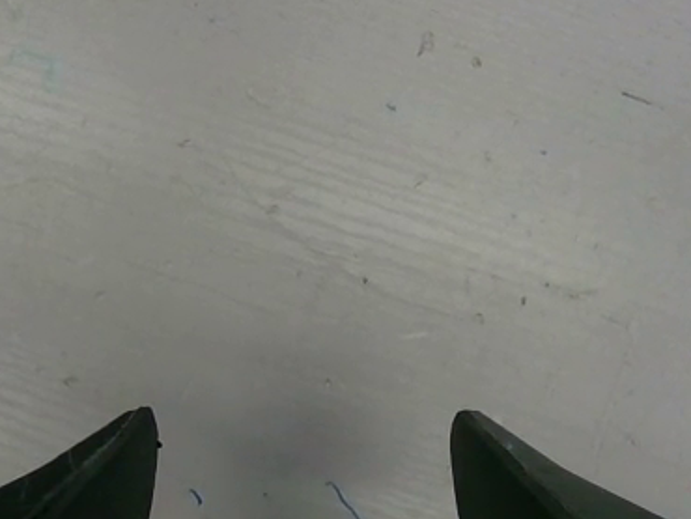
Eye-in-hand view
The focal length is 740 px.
1. The point at (578, 254) — depth (centimetres)? Round it.
22
2. The point at (391, 320) — depth (centimetres)? Round it.
21
3. The point at (107, 286) — depth (centimetres)? Round it.
20
4. The point at (592, 374) — depth (centimetres)? Round it.
22
5. The point at (167, 38) — depth (centimetres)? Round it.
20
6. The point at (620, 4) — depth (centimetres)? Round it.
22
7. Distance of the point at (479, 127) relative to the point at (167, 38) (centimetres)? Round it.
9
